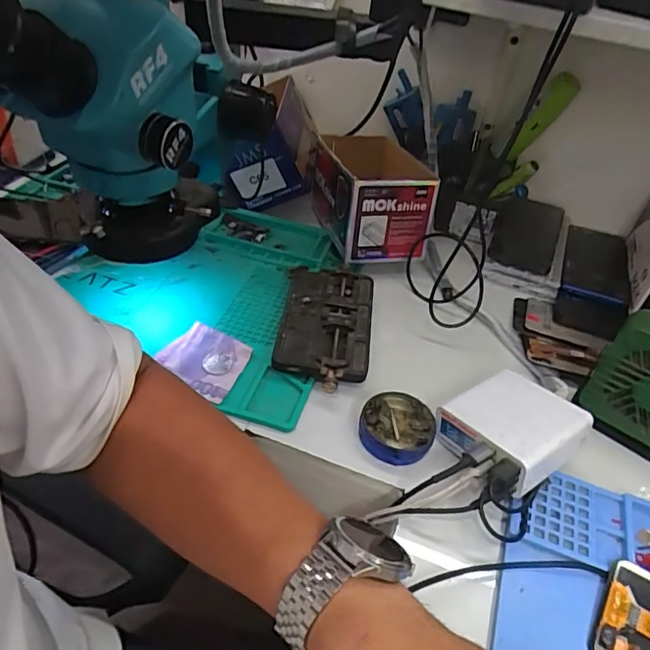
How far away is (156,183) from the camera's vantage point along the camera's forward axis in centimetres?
38.4

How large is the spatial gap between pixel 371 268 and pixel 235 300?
0.16 m

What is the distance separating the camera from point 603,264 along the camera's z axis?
0.64 meters

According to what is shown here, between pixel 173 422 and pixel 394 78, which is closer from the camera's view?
pixel 173 422

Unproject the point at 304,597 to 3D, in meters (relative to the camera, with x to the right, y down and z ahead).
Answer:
(-0.010, 0.128, 0.246)

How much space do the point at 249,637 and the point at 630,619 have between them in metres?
0.30

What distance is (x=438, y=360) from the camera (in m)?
0.53

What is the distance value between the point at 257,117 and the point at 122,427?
30.3cm

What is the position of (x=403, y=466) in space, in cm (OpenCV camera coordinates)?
(6.3, 11.3, 41.6)

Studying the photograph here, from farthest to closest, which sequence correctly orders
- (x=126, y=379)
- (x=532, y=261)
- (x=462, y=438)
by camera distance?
(x=532, y=261) > (x=462, y=438) > (x=126, y=379)

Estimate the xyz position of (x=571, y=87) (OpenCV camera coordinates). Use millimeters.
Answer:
(266, -256, 562)

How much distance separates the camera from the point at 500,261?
1.960 ft

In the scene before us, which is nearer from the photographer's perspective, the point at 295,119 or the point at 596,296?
the point at 596,296

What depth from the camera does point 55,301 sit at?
30.3 cm

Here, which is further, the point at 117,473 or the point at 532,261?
the point at 532,261

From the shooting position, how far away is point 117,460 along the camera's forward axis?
327 mm

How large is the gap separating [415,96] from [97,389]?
20.40 inches

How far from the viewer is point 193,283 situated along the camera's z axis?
555 mm

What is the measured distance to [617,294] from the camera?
59.9 cm

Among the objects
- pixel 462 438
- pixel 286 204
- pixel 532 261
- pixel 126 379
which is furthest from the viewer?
pixel 286 204

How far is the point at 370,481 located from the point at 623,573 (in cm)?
18.3

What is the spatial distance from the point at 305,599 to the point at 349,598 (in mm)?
21

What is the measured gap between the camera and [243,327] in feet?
1.69
